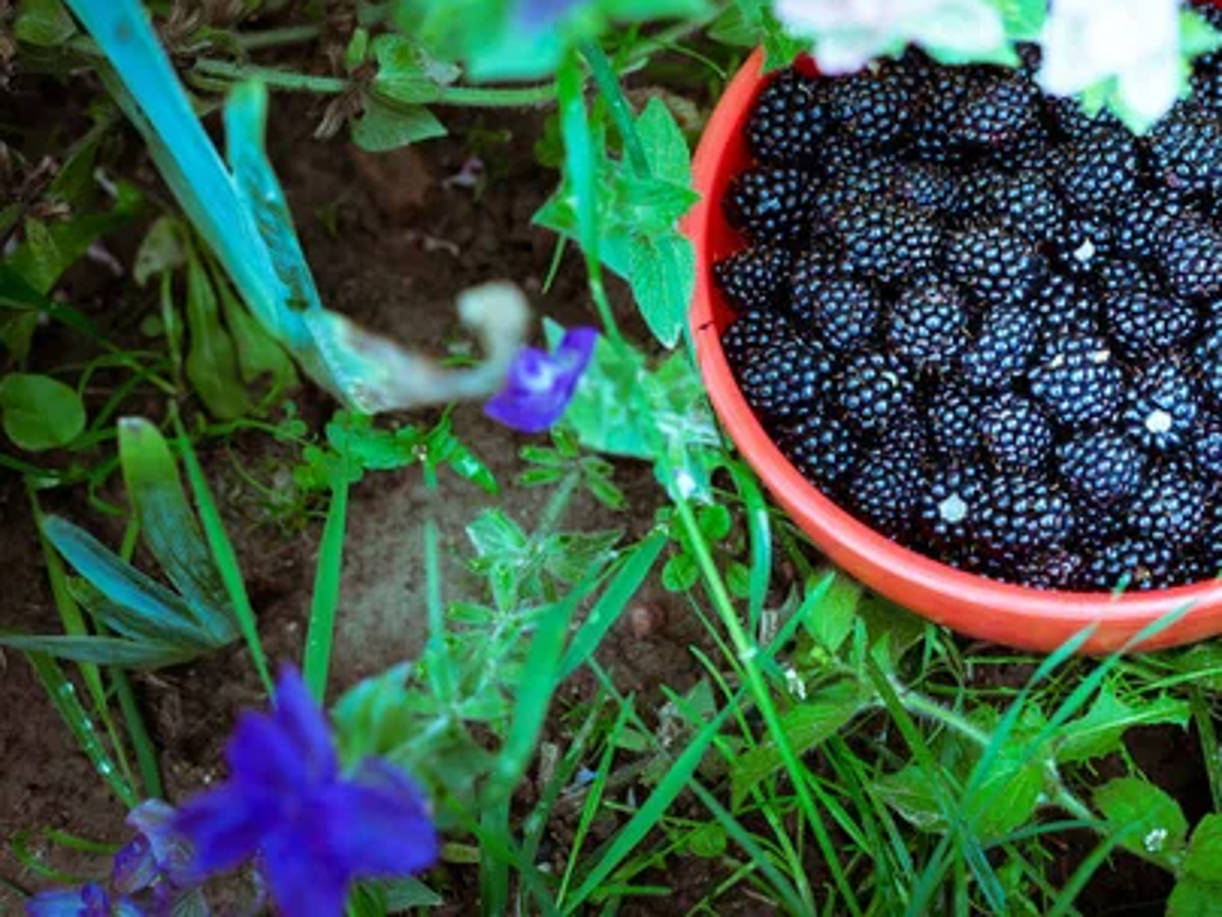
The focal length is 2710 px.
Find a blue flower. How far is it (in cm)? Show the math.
Location: (542, 382)
Endpoints: (503, 422), (594, 331)
Size in the image = √((594 − 503)² + (422 − 331)²) = 129 px
Real size ≈ 3.5 cm
Depth = focal length × real size / size in the image = 2710 × 3.5 / 129 = 73.5 cm
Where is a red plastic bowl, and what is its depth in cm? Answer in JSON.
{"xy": [1114, 609], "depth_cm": 82.7}
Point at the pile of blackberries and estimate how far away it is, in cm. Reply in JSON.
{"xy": [1090, 307], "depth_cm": 86.7}
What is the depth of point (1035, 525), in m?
0.846
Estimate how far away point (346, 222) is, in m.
1.023
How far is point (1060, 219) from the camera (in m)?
0.873
